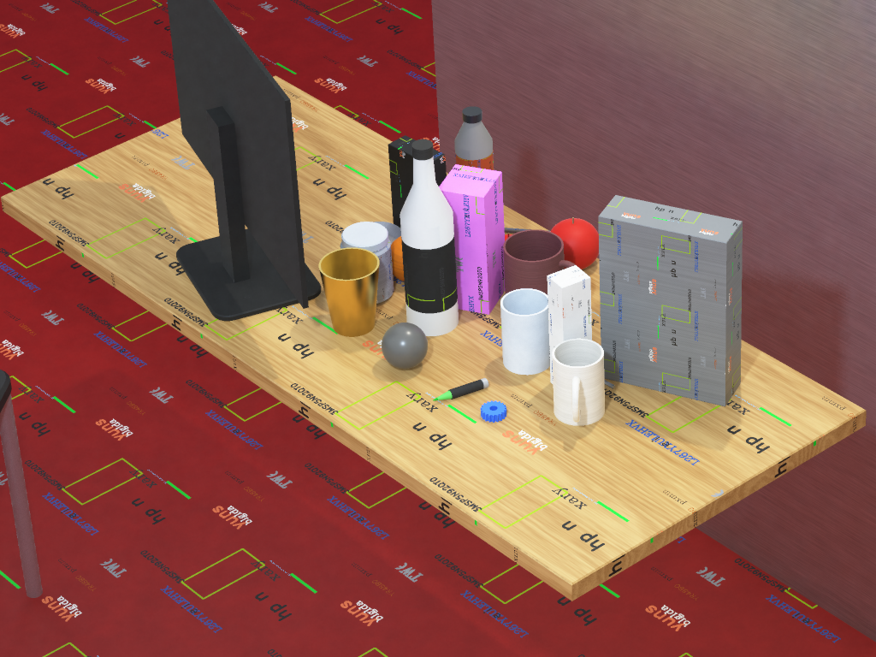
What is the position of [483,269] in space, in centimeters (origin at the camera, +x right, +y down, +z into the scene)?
(6.7, -8.5, 421.8)

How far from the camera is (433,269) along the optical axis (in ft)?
13.640

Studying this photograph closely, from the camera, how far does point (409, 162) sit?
4334 millimetres

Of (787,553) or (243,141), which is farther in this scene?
(787,553)

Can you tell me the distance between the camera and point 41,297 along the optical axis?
581.3 cm

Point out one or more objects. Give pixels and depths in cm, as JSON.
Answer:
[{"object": "mug", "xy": [525, 331], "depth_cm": 408.7}, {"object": "ball", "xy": [405, 346], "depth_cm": 411.2}]

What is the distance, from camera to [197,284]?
434.8 centimetres

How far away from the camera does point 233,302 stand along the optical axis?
14.118 ft

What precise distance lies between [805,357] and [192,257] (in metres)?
1.008

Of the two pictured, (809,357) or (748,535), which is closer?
(809,357)

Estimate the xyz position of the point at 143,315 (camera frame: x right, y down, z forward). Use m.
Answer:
(-0.583, -0.026, 5.741)

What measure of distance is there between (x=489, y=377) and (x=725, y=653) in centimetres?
92.6

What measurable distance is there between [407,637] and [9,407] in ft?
2.524

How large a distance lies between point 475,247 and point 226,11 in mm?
2717

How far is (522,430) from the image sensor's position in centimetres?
401.9

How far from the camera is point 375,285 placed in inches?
165.14

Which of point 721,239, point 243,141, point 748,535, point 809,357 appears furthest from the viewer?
point 748,535

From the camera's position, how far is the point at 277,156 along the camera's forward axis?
13.226 feet
